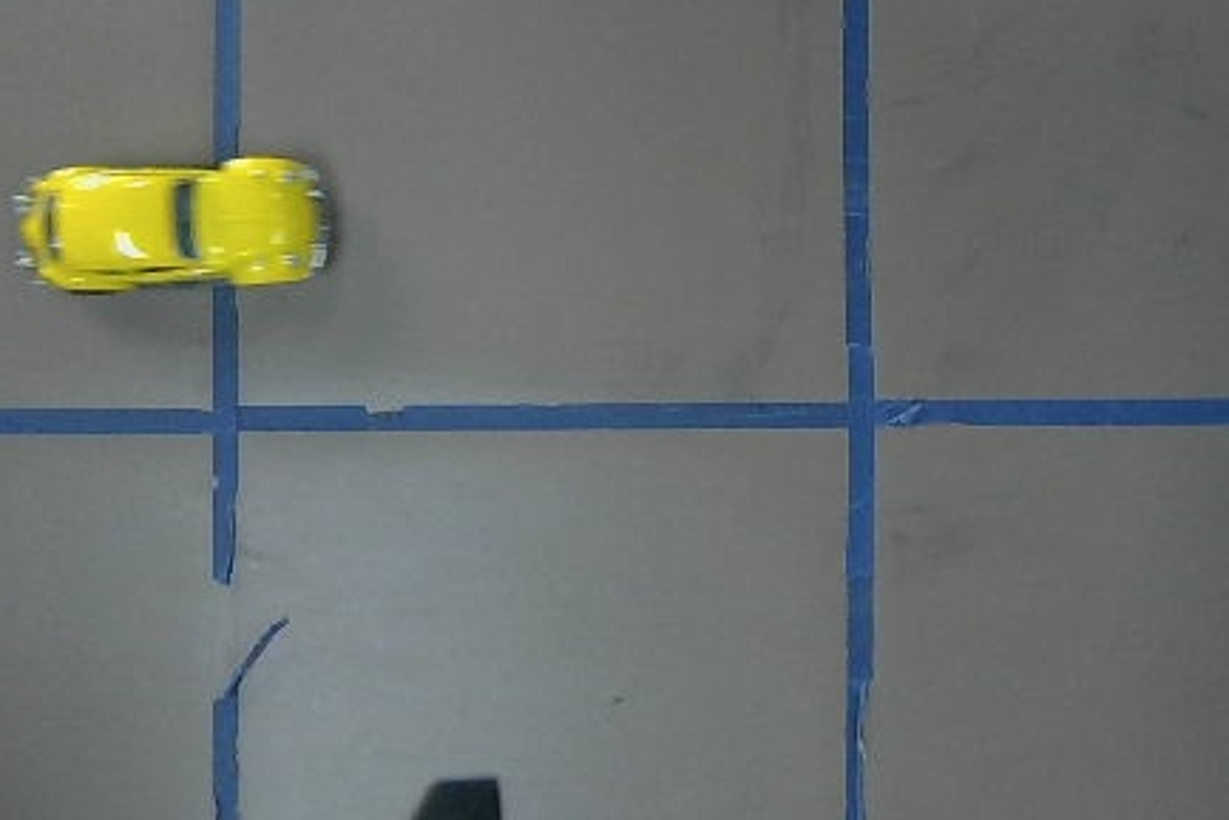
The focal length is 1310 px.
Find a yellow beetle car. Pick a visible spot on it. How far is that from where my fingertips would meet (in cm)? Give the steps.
Where the fingertips would meet: at (897, 807), depth ≈ 16.0 cm
Yellow beetle car: at (245, 222), depth ≈ 48.7 cm
Ahead = object depth − fingertip depth = 48.7 − 16.0 = 32.7 cm
Right of the fingertips ≈ -22.0 cm
Down from the fingertips ≈ -9.4 cm
Total distance = √(ahead² + right² + down²) = √(32.7² + (-22.0)² + (-9.4)²) = 40.5 cm
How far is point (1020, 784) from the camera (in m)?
0.51
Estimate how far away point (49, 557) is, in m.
0.51
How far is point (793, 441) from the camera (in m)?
0.51
